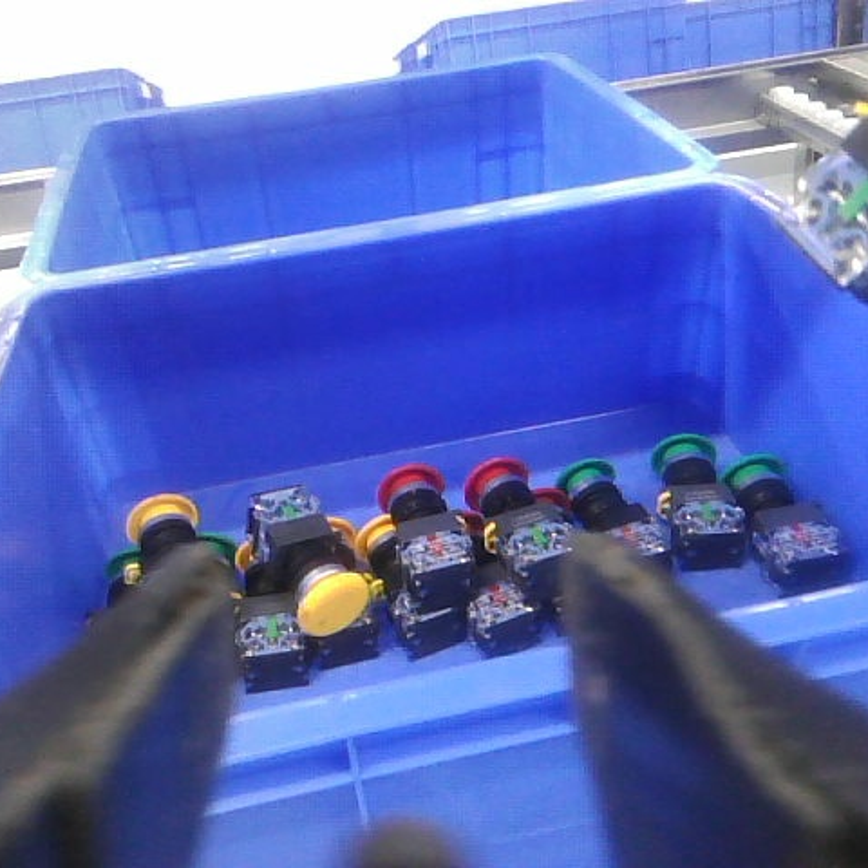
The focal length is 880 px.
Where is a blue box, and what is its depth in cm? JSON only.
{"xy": [369, 154], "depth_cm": 80.8}
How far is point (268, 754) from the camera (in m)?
0.245
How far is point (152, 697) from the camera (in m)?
0.080
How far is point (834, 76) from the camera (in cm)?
118.5
